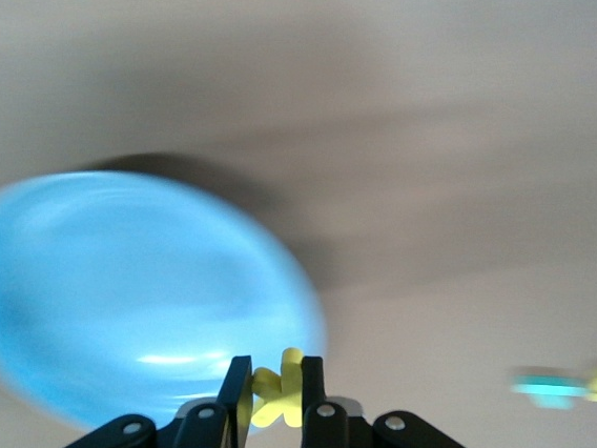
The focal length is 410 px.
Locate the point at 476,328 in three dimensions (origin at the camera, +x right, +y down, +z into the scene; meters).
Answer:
(0.108, 0.064, 0.245)

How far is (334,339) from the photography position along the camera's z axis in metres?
0.255

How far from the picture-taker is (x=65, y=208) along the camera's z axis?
20.9 centimetres

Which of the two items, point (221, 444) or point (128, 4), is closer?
point (221, 444)

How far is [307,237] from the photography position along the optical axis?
220 mm

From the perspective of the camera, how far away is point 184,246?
0.219m

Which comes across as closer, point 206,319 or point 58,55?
point 58,55

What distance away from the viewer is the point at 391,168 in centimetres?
19.9

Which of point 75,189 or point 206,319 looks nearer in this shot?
point 75,189

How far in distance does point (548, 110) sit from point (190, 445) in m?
0.193

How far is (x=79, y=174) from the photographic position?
0.185m

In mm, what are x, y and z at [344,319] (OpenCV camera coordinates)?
(28, 58, 246)

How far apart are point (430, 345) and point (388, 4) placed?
0.633 feet

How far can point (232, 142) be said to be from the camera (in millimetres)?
197

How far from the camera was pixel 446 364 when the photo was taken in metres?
0.260

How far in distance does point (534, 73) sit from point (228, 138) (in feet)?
0.459

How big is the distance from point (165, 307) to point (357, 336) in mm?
118

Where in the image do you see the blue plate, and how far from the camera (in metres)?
[121, 293], 0.238 metres
